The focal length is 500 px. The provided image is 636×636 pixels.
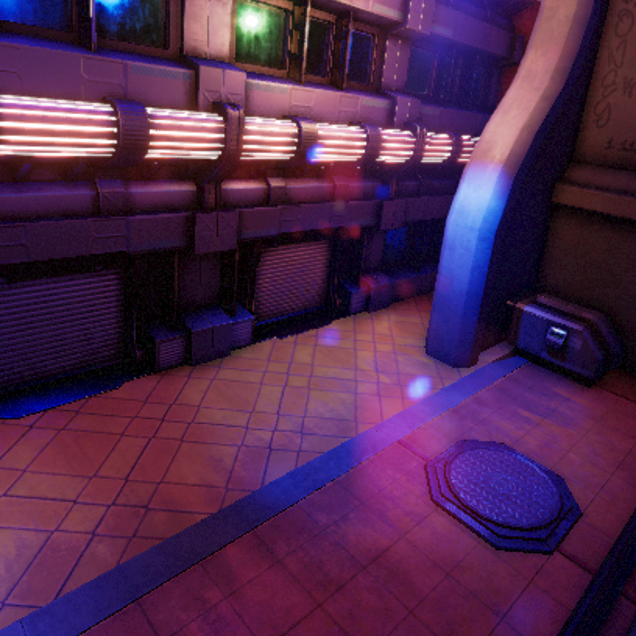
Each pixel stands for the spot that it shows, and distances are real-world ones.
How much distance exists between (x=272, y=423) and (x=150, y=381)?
8.10ft

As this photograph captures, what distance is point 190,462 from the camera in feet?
25.0

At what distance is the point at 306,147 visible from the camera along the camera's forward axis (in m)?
9.10

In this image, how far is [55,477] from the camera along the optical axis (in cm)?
719

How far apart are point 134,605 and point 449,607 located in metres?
3.31

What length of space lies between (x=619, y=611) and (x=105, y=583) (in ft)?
18.6

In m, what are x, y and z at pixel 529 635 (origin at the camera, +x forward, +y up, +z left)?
(5.58, -3.31, -2.26)

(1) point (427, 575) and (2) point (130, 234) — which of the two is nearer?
(1) point (427, 575)

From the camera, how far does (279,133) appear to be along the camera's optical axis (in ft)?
28.6

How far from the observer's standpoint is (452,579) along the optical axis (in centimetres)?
614

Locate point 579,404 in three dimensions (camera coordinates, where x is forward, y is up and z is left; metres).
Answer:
(9.82, -1.69, -5.23)

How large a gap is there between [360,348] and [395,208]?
12.2 feet

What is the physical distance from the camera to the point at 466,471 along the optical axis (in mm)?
7660

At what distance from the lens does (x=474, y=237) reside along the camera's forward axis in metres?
9.65

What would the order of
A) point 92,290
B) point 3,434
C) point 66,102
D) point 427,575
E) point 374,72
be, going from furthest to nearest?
point 374,72, point 92,290, point 3,434, point 66,102, point 427,575

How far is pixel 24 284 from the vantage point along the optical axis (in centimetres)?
815

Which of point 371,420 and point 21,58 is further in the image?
point 371,420

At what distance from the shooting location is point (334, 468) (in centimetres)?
767

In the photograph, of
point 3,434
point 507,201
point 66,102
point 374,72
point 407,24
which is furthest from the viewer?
point 374,72

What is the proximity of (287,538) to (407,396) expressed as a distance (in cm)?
388

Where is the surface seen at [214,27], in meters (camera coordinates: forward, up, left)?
(8.17, 5.01, 1.77)

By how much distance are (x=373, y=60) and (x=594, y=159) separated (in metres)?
5.81

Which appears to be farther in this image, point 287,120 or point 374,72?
point 374,72
